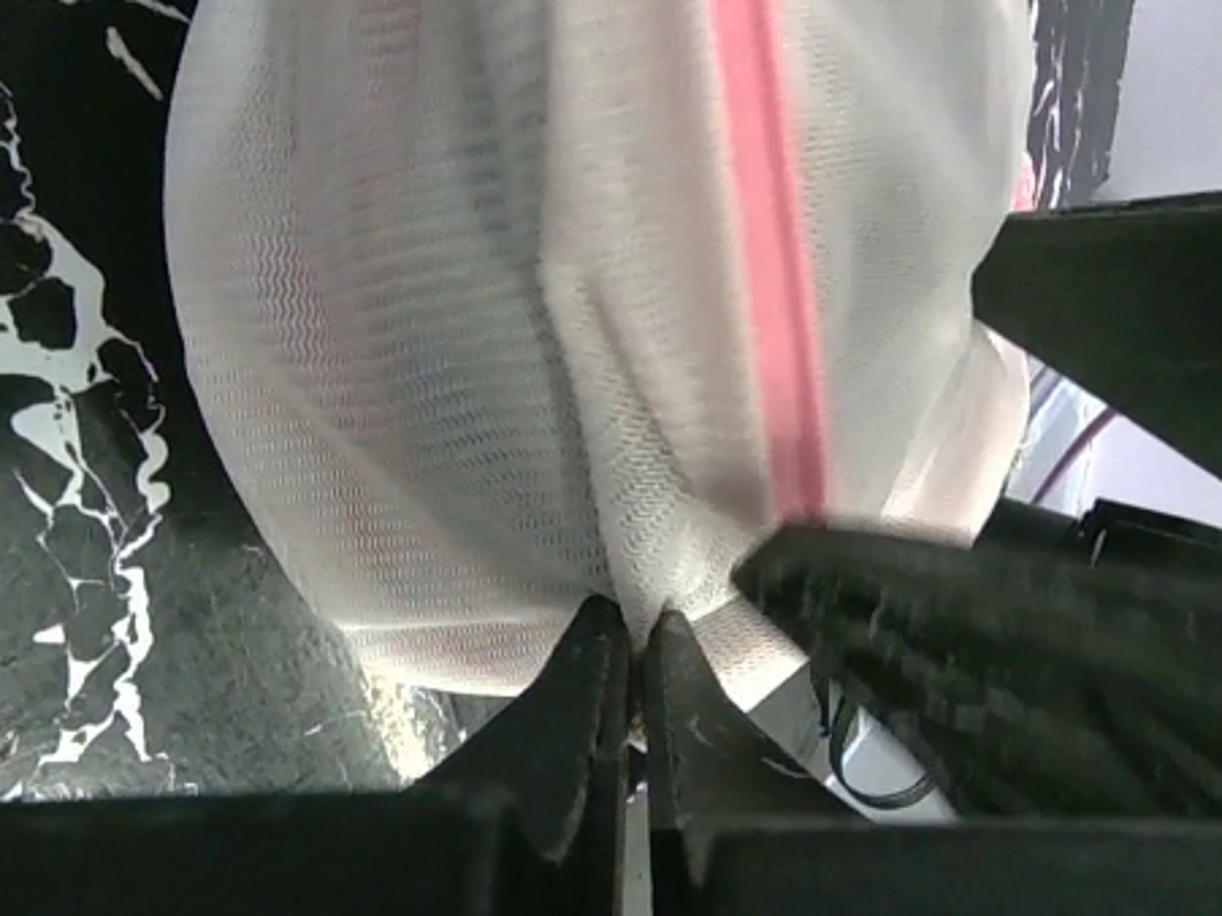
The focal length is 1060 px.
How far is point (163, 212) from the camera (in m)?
0.145
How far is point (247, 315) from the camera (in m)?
0.142
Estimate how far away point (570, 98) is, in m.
0.107
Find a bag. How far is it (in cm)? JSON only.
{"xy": [594, 150], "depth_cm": 10.8}
